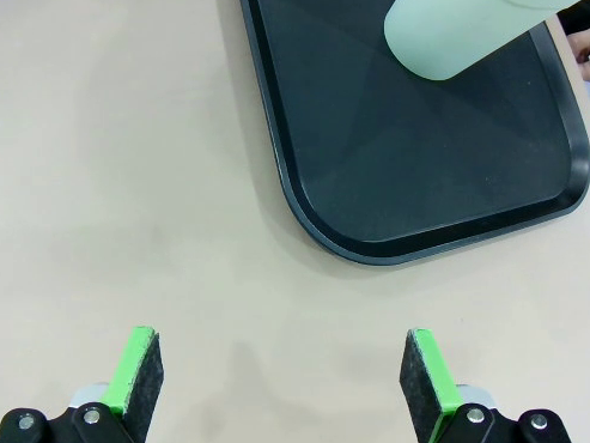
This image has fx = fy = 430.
Q: distance between the surface at column 187, row 287 and the surface at column 238, row 370?
5.5 centimeters
Looking at this photo, what's the depth of the surface at column 220, row 382?
23.2 centimeters
What's the range from the camera to the surface at column 238, row 370?
23.5 centimeters
Where along the depth axis is the surface at column 74, row 247, counting from the camera?
22.3 centimeters
what depth is the surface at column 41, row 113 at
22.7 centimeters
Estimate how far from the lens the surface at column 187, row 287 is.
23.5 centimeters
please estimate depth for the surface at column 122, row 315
22.5 centimeters
